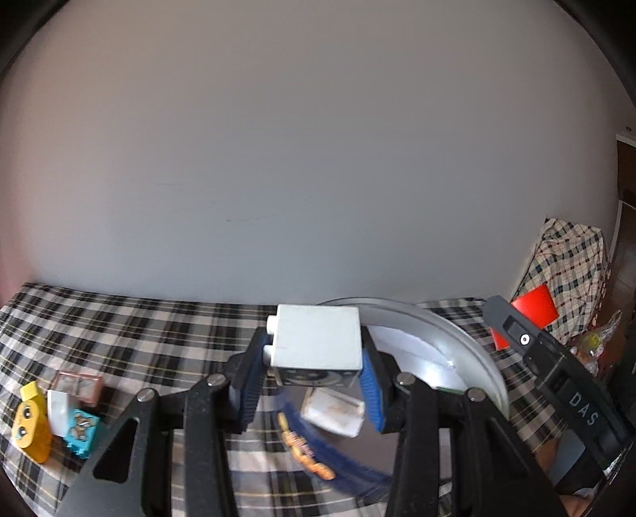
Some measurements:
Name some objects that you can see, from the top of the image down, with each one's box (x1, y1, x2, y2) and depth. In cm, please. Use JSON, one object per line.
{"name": "round metal bowl", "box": [324, 298, 509, 418], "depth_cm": 33.4}
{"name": "white block", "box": [267, 305, 362, 386], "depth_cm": 9.7}

